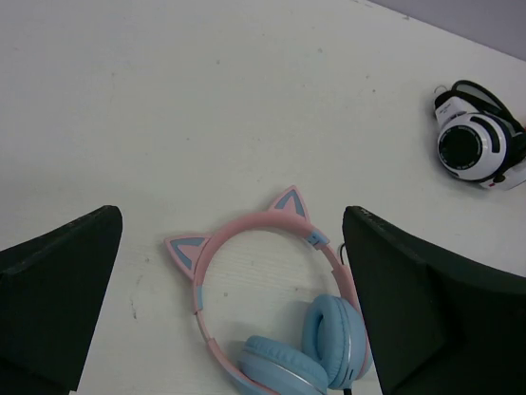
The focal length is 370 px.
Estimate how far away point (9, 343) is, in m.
0.080
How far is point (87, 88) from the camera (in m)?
0.440
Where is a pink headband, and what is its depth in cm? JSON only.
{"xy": [193, 250], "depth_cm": 39.1}
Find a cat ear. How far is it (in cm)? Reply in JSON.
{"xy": [291, 202], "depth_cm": 45.4}
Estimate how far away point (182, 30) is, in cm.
51.5
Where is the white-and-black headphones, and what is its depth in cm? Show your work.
Location: (484, 147)
Endpoints: (436, 96), (519, 183)
Size in the image = sqrt((519 - 436)^2 + (183 - 96)^2) = 120 px
True size ≈ 17.6 cm
Depth = focal length * true size / size in the image = 370 * 17.6 / 120 = 54.3 cm
